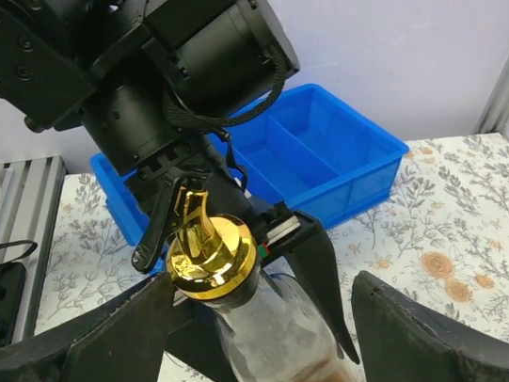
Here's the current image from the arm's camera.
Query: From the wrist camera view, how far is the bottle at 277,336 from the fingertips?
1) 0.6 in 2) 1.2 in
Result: 2
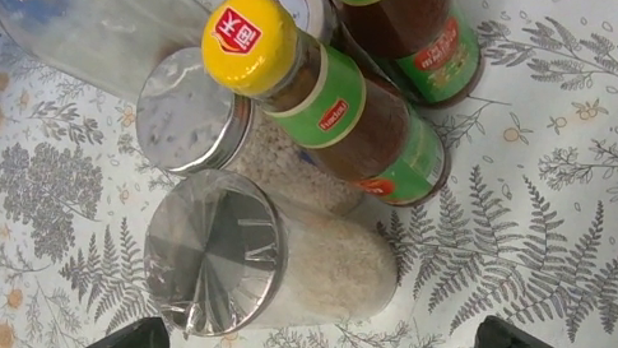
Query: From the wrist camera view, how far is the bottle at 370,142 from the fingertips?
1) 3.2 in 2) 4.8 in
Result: 2
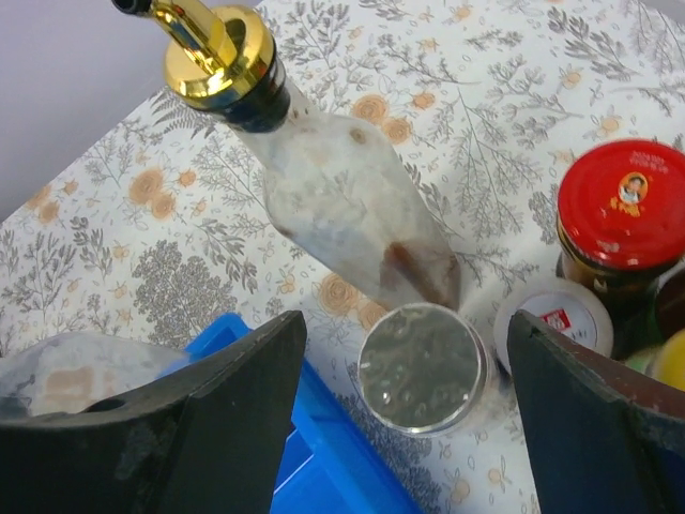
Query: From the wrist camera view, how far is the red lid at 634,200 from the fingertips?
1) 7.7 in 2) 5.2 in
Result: 2
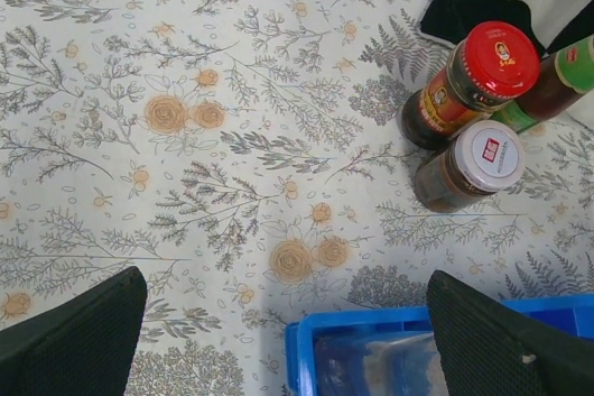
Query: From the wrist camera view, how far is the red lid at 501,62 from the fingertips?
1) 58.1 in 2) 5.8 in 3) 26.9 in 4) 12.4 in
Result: 4
